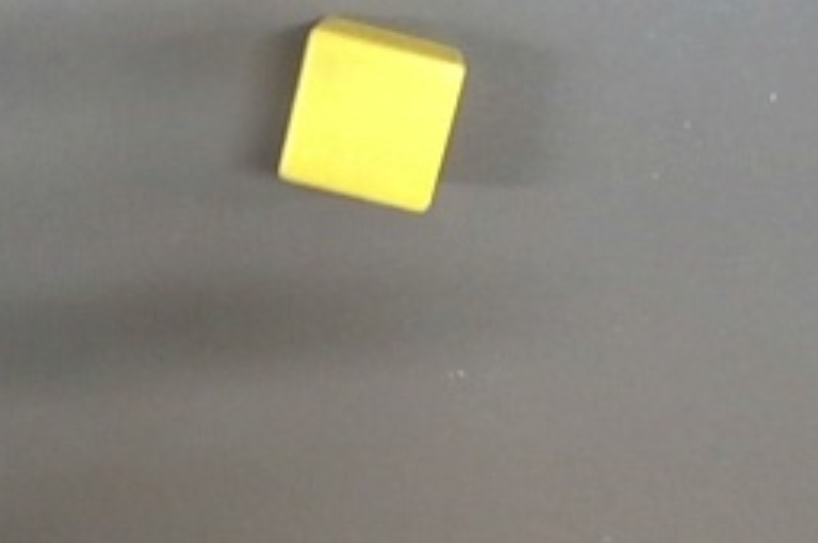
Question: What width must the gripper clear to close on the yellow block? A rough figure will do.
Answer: 5 cm

